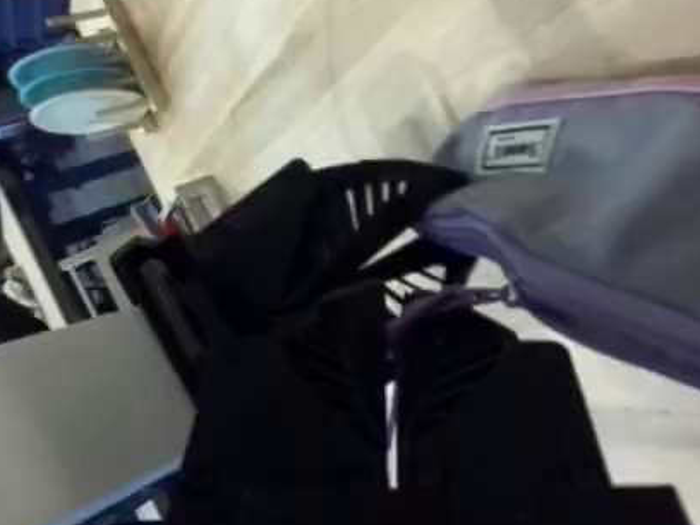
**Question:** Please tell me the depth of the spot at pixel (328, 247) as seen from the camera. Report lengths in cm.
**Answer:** 22.5 centimetres

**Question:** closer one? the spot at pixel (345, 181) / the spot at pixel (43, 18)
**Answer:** the spot at pixel (345, 181)

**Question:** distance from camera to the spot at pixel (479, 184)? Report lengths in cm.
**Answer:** 22.4 centimetres

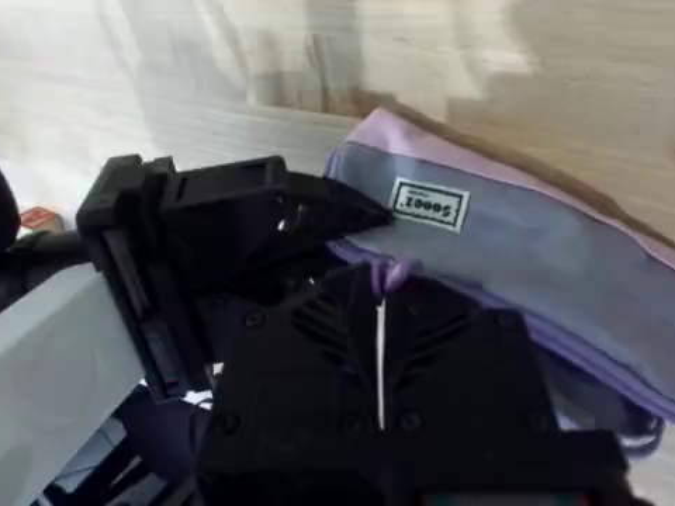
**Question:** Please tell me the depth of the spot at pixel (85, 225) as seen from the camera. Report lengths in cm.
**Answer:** 19.8 centimetres

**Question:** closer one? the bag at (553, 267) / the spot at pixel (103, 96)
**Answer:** the bag at (553, 267)

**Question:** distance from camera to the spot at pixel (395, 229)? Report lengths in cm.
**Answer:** 25.0 centimetres

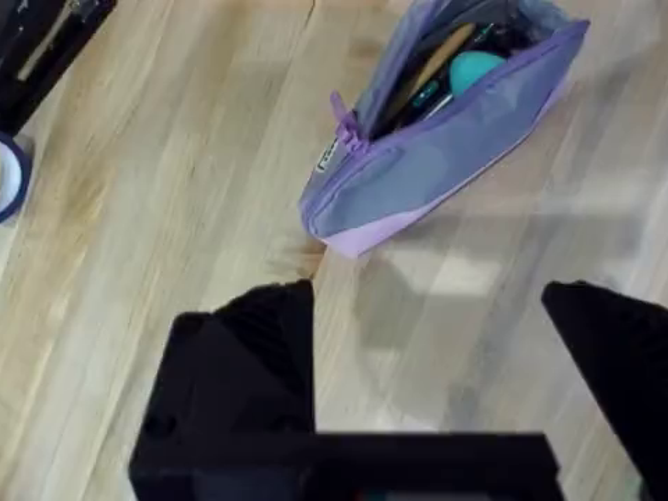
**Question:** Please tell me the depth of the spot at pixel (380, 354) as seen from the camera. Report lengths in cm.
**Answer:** 40.6 centimetres

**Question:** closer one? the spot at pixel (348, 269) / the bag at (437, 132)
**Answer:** the bag at (437, 132)

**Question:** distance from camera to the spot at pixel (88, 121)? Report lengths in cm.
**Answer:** 49.6 centimetres

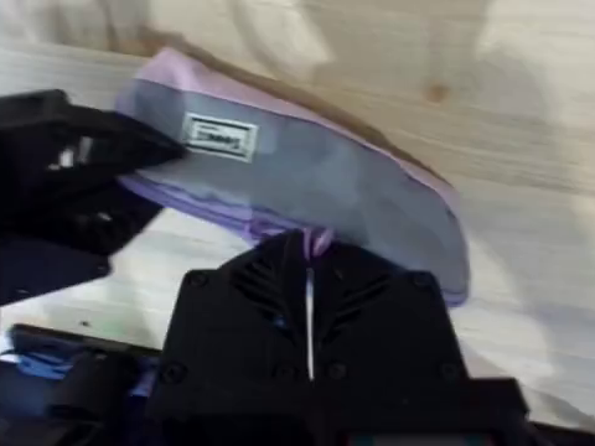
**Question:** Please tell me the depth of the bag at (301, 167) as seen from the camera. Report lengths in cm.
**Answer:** 23.6 centimetres

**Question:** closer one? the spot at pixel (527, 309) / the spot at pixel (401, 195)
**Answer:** the spot at pixel (401, 195)

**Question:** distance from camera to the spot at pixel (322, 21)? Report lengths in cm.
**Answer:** 24.9 centimetres

